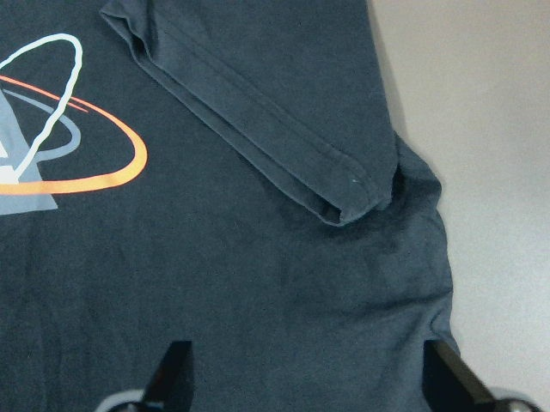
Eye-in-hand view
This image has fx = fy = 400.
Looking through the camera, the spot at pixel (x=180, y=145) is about 23.2 cm away.
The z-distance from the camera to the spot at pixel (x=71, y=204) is 22.5 cm.
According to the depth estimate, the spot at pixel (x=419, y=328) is 21.1 cm from the camera.
